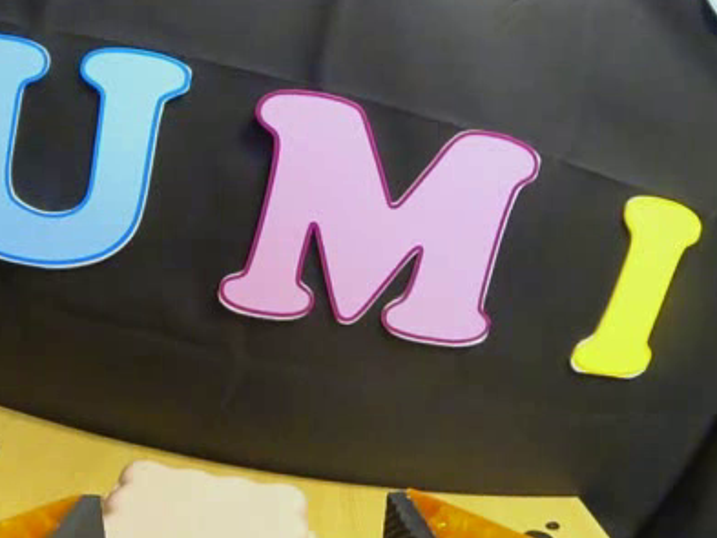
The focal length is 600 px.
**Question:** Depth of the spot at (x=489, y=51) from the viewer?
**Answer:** approximately 0.688 m

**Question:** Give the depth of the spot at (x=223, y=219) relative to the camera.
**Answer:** approximately 0.683 m

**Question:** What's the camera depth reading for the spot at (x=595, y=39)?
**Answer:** approximately 0.702 m

